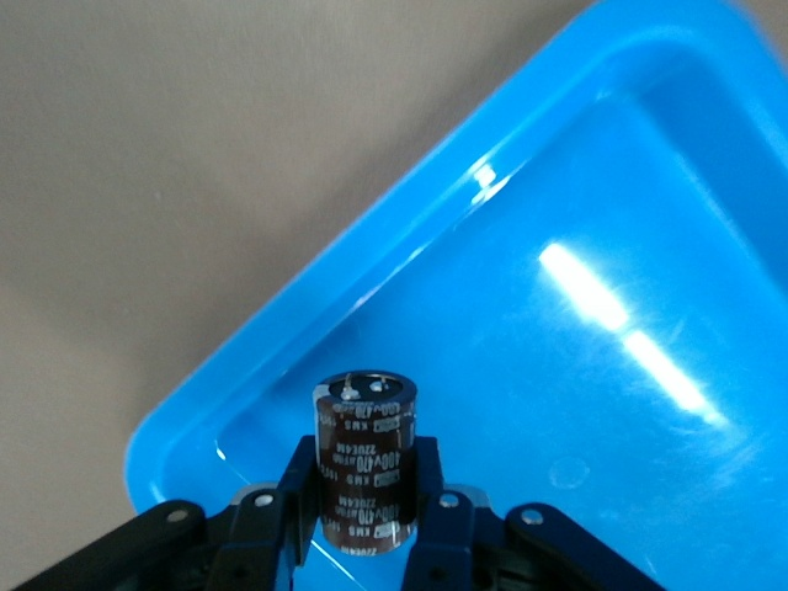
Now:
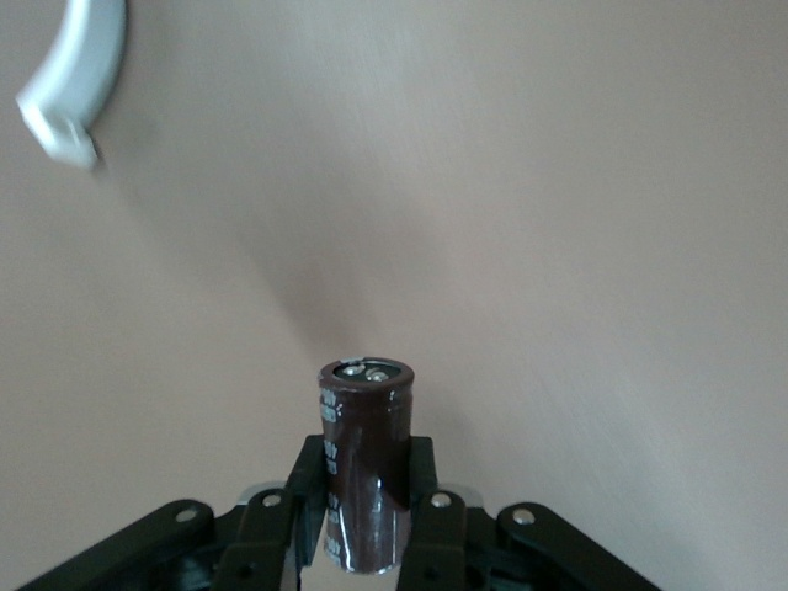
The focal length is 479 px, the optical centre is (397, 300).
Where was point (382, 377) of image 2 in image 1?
moved
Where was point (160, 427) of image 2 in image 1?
out of view
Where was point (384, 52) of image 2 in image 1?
out of view
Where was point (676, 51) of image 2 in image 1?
out of view
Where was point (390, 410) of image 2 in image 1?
moved
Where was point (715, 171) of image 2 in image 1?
out of view
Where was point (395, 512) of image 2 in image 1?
moved
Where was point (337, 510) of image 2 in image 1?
moved
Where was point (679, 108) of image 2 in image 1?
out of view
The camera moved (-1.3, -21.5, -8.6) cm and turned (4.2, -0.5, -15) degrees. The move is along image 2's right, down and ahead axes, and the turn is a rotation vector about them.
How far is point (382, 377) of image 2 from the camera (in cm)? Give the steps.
In image 1: it moved, so can't triangulate
Depth by eye ≈ 14.3 cm
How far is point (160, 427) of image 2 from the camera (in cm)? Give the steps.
In image 1: out of view, so can't triangulate
Depth by eye ≈ 26.6 cm
